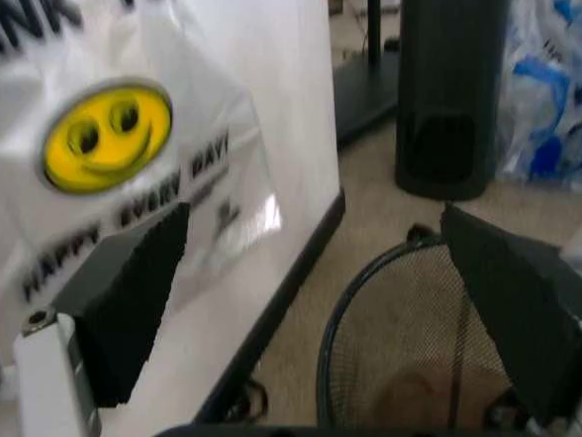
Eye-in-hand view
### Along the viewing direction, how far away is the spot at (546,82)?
0.652 m

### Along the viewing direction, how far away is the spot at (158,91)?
0.290 m

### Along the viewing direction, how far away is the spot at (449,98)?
0.681 m

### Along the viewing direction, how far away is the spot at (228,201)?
0.383 m

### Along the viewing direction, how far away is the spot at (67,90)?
0.252 m

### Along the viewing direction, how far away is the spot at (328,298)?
0.628 m

